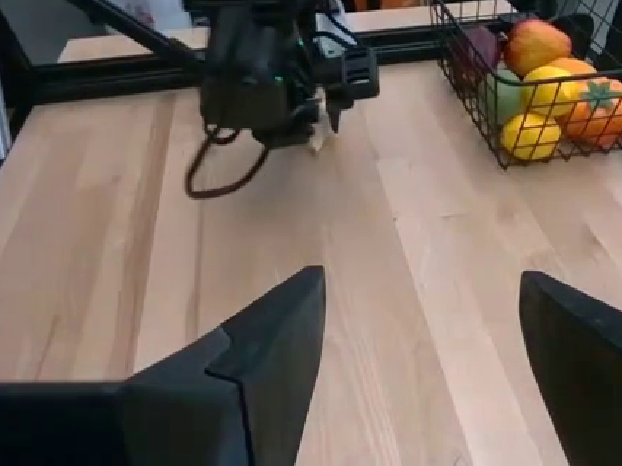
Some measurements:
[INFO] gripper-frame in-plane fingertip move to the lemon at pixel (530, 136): 6 in right, 2 in down.
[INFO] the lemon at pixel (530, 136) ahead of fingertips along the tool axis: 16 in.
